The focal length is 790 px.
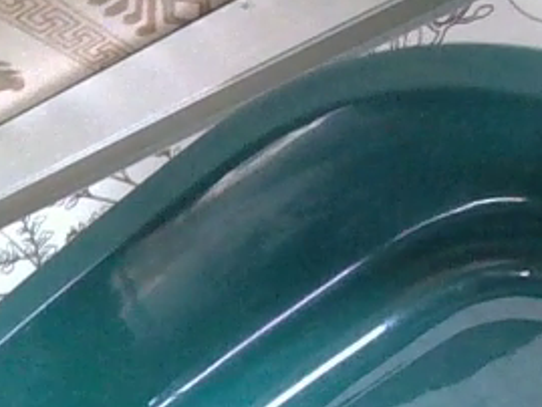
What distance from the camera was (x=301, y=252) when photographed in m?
0.124

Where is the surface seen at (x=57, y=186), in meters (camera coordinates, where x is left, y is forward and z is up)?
(0.052, 0.208, 0.004)

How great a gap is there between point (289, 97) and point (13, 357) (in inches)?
2.09

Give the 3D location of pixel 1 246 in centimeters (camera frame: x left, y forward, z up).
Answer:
(6.6, 20.6, -1.1)

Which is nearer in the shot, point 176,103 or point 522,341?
point 522,341

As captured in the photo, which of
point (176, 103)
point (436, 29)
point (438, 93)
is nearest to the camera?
point (438, 93)

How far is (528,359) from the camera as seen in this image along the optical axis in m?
0.132

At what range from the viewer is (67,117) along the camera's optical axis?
0.732 feet

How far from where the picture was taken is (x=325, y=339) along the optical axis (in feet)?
0.465

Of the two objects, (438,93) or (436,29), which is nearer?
(438,93)

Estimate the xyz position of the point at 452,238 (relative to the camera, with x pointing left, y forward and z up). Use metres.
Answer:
(-0.031, 0.130, -0.006)

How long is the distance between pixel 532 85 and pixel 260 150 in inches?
1.36

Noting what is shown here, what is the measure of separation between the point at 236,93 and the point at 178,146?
0.020 metres

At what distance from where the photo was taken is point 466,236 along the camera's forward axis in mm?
130

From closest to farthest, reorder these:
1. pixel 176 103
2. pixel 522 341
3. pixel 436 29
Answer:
pixel 522 341
pixel 436 29
pixel 176 103

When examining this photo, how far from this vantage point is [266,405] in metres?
0.147

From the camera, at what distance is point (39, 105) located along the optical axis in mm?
230

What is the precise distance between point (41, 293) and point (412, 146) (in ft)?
0.176

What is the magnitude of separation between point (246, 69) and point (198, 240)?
93 mm

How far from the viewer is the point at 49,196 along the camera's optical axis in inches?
8.10

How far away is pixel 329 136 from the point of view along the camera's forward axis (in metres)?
0.103

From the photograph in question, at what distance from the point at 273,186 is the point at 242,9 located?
108 millimetres
